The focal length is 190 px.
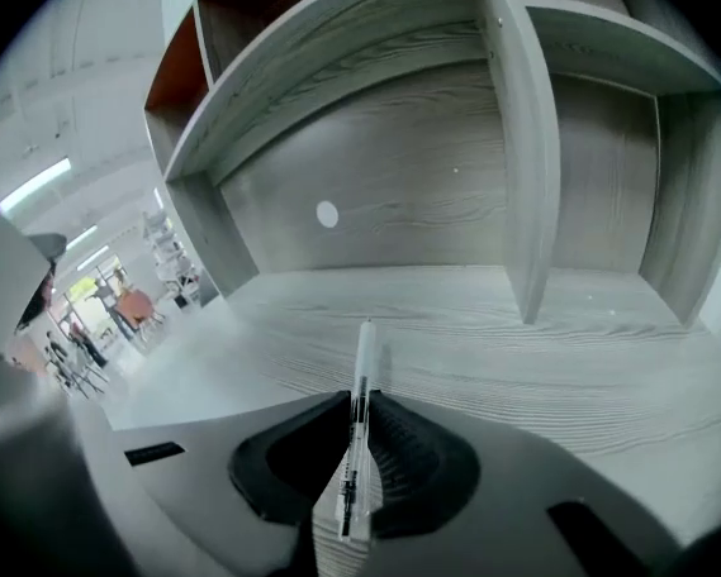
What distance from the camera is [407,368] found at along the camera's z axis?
0.561 feet

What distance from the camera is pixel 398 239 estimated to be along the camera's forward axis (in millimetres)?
318

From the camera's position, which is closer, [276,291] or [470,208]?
[470,208]

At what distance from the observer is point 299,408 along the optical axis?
0.252ft

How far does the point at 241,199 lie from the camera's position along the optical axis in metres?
0.411

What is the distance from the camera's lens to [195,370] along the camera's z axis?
0.799 feet

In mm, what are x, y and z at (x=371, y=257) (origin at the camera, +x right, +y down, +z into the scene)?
(22, -60, 363)

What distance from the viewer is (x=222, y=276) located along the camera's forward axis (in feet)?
1.461

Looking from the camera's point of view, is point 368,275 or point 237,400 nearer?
point 237,400

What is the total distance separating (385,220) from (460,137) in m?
0.166

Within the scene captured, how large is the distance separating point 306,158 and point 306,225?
0.132 metres

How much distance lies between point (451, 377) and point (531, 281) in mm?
130

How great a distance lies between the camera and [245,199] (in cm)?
40.6

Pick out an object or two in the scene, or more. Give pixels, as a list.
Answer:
- pen (364, 359)

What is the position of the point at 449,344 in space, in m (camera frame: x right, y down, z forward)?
(0.091, 0.057, 0.180)

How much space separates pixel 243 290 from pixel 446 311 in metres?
0.488

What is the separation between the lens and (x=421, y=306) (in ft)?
0.781

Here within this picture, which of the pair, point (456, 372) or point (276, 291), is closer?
point (456, 372)
